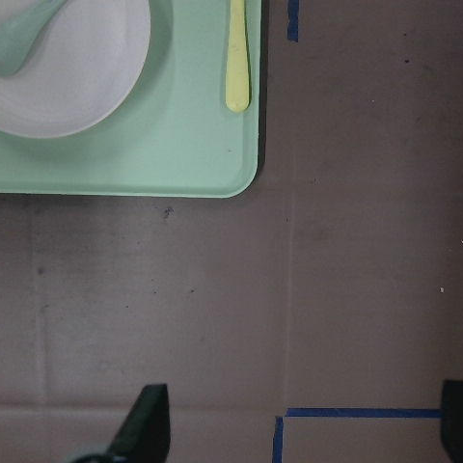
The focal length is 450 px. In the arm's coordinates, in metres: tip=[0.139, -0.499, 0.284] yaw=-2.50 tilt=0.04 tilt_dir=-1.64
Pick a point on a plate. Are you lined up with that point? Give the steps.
Plate: at (81, 69)
Going straight down, the gripper lands at: (274, 266)
Offset right in the picture ≈ -0.175 m
Offset up in the picture ≈ 0.190 m
Picture right, in the arm's axes = (cos(yaw), sin(yaw)) = (cos(-2.50), sin(-2.50)) = (-0.801, -0.598)
Picture up, in the arm's axes = (-sin(yaw), cos(yaw)) = (0.598, -0.801)
Move = offset right · picture right + offset up · picture up = -0.175 · (-0.801, -0.598) + 0.190 · (0.598, -0.801) = (0.254, -0.048) m
Target = tip + move = (0.139, -0.499) + (0.254, -0.048) = (0.393, -0.547) m
Distance to move = √(0.254² + (-0.048)²) = 0.258 m
Lined up (within 0.02 m)? 0.258 ≥ 0.02, so no
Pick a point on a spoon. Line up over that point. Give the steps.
Spoon: at (13, 38)
Going straight down, the gripper lands at: (274, 266)
Offset right in the picture ≈ -0.235 m
Offset up in the picture ≈ 0.219 m
Picture right, in the arm's axes = (cos(yaw), sin(yaw)) = (cos(-2.50), sin(-2.50)) = (-0.801, -0.598)
Picture up, in the arm's axes = (-sin(yaw), cos(yaw)) = (0.598, -0.801)
Move = offset right · picture right + offset up · picture up = -0.235 · (-0.801, -0.598) + 0.219 · (0.598, -0.801) = (0.319, -0.035) m
Target = tip + move = (0.139, -0.499) + (0.319, -0.035) = (0.458, -0.534) m
Distance to move = √(0.319² + (-0.035)²) = 0.321 m
Lined up already (within 0.02 m)? 0.321 ≥ 0.02, so no
